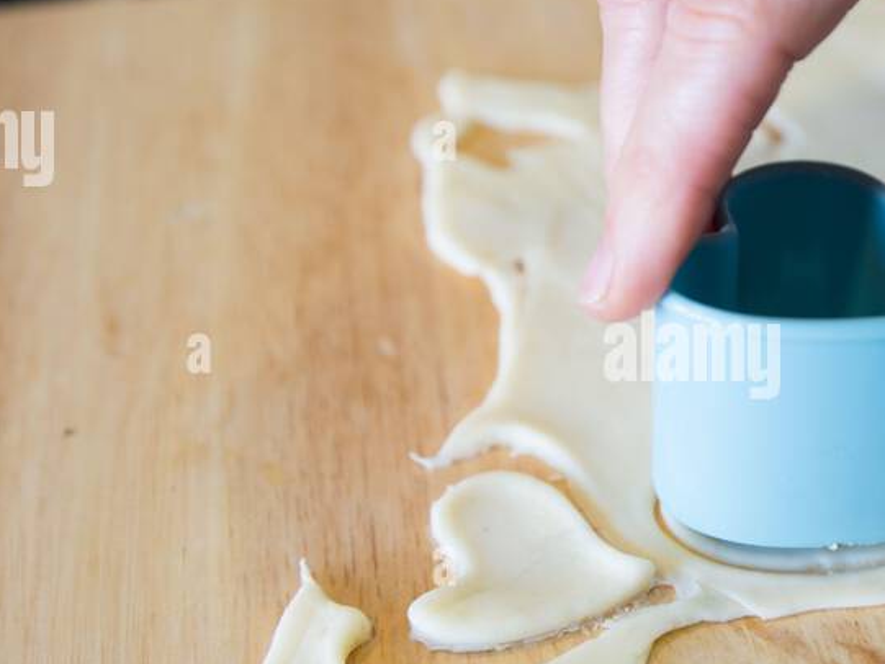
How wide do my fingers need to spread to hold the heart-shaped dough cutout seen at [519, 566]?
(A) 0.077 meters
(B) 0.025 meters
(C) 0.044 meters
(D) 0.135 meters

C

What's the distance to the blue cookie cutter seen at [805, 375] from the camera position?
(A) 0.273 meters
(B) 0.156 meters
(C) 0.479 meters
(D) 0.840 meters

C

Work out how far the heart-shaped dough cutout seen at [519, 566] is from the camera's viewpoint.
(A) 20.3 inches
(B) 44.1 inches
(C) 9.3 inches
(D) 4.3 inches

A

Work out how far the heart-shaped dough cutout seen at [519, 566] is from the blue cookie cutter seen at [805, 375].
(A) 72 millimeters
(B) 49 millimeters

A

